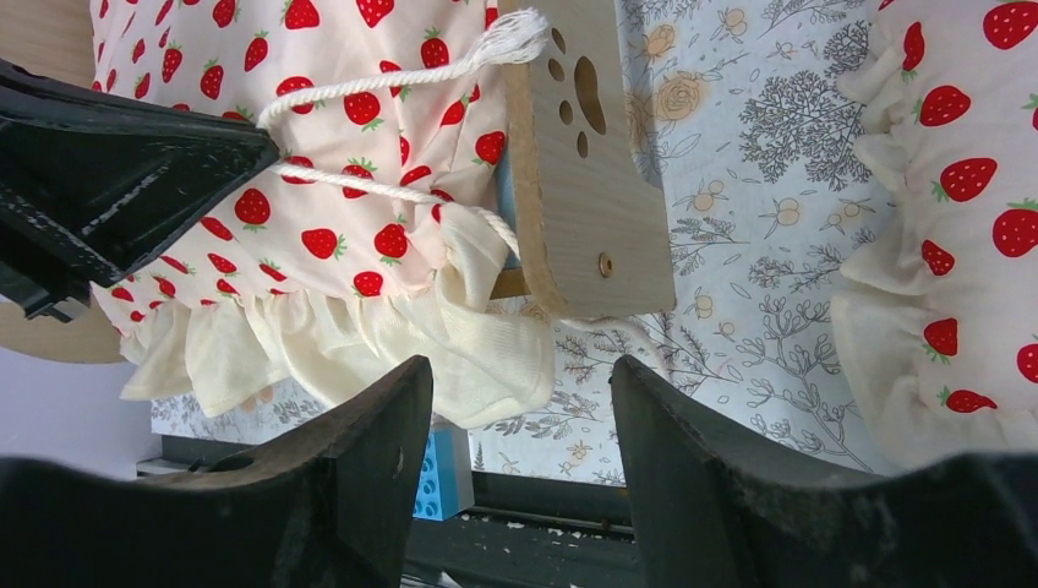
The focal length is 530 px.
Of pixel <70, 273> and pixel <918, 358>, pixel <70, 273> is higher.
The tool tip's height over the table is 19.8 centimetres.
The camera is 32.1 centimetres above the table.
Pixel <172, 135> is 22.8 centimetres above the table.
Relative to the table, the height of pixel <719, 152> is 0.0 centimetres.
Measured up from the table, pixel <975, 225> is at 5.5 centimetres.
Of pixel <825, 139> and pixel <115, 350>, pixel <115, 350> is higher.
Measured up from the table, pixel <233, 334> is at 14.3 centimetres.
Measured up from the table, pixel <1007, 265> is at 5.7 centimetres.
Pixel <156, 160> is 23.0 centimetres above the table.
